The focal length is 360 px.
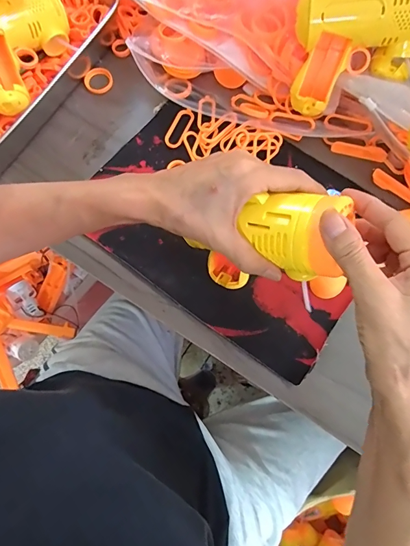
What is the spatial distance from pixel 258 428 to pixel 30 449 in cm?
32.7

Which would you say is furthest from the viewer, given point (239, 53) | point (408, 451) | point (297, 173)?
point (239, 53)

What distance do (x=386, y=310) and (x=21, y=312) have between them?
53.1 centimetres

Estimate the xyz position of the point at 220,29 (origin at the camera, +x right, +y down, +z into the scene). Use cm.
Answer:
(1.7, -27.9, 41.4)

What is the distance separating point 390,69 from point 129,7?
33.6cm

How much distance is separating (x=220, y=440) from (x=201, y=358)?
0.559 metres

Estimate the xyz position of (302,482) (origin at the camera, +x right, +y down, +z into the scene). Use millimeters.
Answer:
(123, 264, 454)

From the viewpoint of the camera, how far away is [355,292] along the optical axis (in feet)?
0.733

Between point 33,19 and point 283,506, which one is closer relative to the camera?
point 33,19

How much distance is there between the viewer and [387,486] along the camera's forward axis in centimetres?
23.0

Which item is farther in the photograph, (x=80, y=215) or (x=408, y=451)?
(x=80, y=215)

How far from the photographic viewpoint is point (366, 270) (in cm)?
21.9

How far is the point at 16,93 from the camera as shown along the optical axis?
0.371 m

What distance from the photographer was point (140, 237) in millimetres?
406

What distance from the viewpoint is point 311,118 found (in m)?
0.420

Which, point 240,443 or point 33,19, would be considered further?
point 240,443

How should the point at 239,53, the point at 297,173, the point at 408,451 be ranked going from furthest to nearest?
the point at 239,53 → the point at 297,173 → the point at 408,451

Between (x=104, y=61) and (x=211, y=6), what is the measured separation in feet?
0.508

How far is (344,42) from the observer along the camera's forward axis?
36.9 centimetres

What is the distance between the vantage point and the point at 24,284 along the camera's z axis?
1.843 ft

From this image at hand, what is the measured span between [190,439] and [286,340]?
154 millimetres

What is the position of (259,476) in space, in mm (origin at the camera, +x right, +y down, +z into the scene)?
(68, 252, 446)

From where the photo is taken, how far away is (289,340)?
374mm
